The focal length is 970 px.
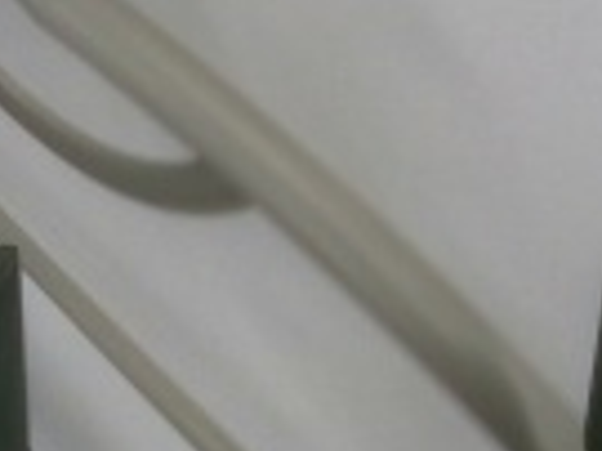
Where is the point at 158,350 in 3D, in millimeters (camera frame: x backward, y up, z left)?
(-256, -33, 38)

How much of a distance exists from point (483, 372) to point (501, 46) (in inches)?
4.57

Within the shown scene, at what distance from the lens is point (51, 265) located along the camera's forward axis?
26.5 cm

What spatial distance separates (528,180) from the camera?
11.45 inches

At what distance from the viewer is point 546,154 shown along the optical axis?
29.6 centimetres

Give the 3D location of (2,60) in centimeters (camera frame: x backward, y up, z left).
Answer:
(-30.3, 5.3, 9.5)

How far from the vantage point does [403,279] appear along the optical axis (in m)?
0.270

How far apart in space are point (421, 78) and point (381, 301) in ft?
0.267

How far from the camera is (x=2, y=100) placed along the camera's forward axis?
0.959ft

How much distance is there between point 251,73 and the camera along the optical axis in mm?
306

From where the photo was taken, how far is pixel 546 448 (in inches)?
9.59

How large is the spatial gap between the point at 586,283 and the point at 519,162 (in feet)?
0.139

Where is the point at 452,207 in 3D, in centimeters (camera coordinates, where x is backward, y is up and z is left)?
(-28.5, 0.5, -4.3)

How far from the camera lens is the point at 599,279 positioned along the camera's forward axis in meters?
0.275

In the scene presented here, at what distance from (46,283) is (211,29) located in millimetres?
106

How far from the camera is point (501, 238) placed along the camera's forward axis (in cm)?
28.0
